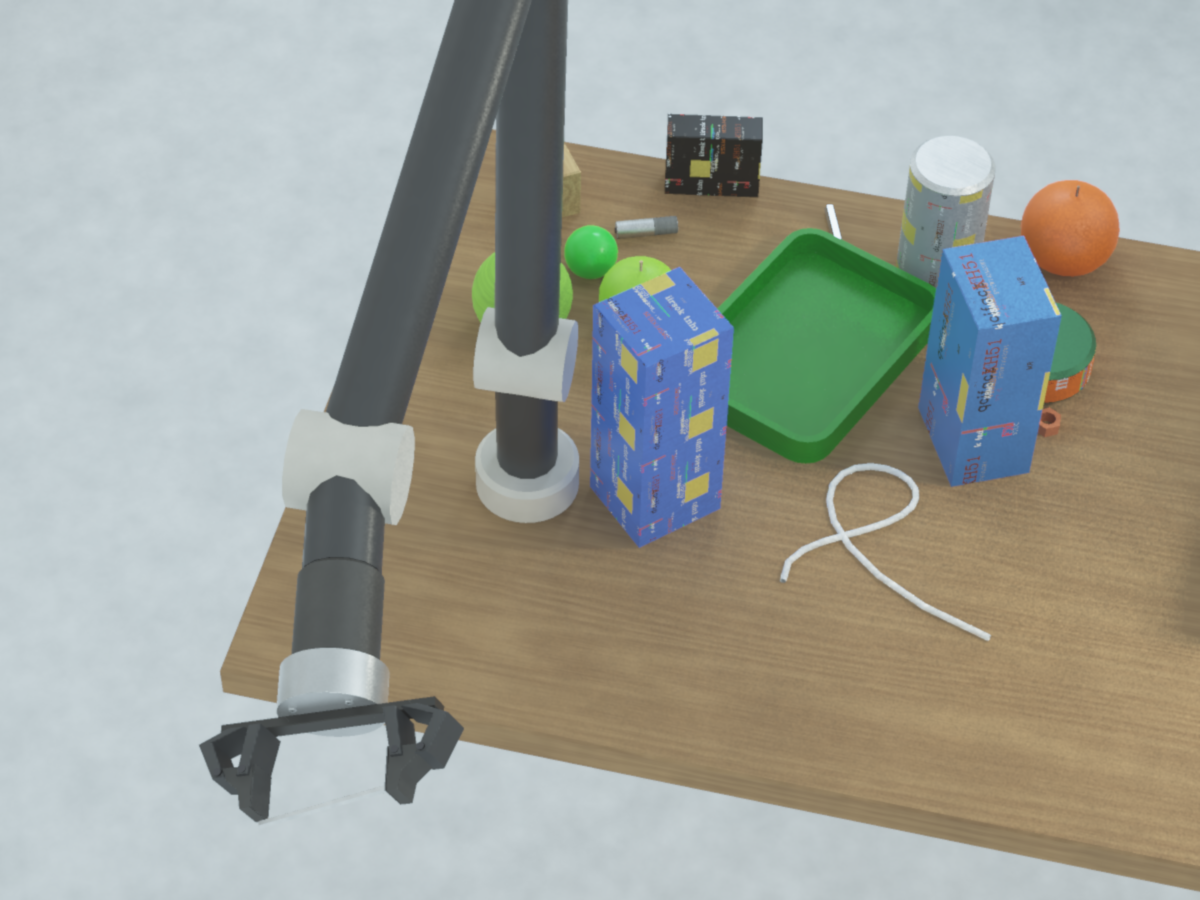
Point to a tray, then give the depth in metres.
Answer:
(819, 342), 2.171 metres

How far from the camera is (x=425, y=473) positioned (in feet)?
6.832

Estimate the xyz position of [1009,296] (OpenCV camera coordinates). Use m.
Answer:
(0.292, -0.109, 1.968)

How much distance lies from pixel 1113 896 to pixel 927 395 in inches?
31.84

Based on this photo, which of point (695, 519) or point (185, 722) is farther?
point (185, 722)

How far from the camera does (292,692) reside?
1503mm

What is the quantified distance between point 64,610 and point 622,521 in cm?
104.8

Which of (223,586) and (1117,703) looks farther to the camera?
(223,586)

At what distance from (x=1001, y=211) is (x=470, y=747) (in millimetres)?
992

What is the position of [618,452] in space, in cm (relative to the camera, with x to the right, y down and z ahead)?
(1.3, 0.2, 199.6)

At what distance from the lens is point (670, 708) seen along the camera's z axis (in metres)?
1.946

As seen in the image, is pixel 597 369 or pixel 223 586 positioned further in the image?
pixel 223 586

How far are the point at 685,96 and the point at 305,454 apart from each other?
193.9 cm

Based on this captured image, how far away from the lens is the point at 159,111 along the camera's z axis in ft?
11.184

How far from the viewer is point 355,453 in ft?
5.151

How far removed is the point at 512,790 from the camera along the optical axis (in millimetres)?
2772

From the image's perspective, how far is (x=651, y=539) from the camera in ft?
6.692

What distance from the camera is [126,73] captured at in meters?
3.453
